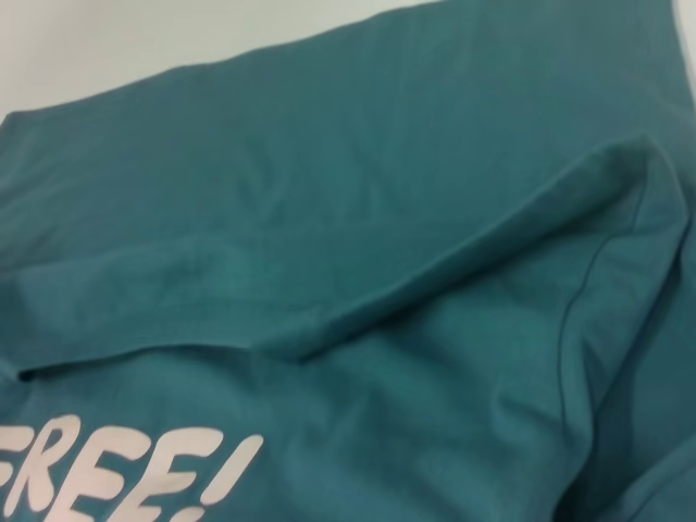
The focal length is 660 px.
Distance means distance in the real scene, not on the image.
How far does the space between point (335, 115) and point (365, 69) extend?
0.045 metres

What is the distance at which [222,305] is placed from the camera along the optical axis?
0.345 meters

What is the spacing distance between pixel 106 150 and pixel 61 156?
0.047 metres

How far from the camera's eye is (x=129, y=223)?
427mm

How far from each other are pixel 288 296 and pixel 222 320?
0.124 ft

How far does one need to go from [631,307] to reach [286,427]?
146mm

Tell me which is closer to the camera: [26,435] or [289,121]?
[26,435]

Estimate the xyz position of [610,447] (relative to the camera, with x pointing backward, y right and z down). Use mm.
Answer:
(-224, 86, 62)

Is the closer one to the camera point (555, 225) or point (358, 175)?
point (555, 225)

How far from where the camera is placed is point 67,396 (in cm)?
34.5

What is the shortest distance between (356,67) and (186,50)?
19.2 centimetres

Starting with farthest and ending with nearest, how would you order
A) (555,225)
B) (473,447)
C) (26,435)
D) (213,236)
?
(213,236), (26,435), (555,225), (473,447)

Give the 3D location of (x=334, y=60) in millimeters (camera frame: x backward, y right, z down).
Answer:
(-459, -14, -141)

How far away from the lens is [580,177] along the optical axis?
0.291 meters

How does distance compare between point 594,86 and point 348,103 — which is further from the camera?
point 348,103

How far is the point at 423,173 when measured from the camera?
1.149 ft

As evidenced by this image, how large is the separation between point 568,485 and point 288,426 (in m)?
0.114

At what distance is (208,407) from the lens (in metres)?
0.304

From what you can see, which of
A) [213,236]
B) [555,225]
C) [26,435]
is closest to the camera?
[555,225]

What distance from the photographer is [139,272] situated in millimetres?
390

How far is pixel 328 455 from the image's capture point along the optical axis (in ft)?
0.847

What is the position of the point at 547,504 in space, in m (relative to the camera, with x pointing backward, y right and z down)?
(-0.217, 0.063, 0.079)

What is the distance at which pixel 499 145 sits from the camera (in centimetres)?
34.2
